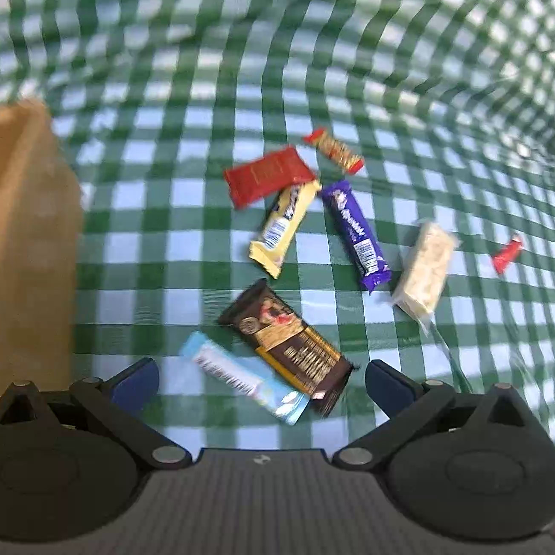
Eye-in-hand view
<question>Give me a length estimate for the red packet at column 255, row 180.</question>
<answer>End to end, the red packet at column 255, row 180 spans about 7.7 cm.</answer>
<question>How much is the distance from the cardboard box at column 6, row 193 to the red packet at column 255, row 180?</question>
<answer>The red packet at column 255, row 180 lies at a distance from the cardboard box at column 6, row 193 of about 21.9 cm.</answer>
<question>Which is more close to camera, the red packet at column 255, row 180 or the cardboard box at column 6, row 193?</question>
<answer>Between the red packet at column 255, row 180 and the cardboard box at column 6, row 193, the one that comes first in depth is the cardboard box.</answer>
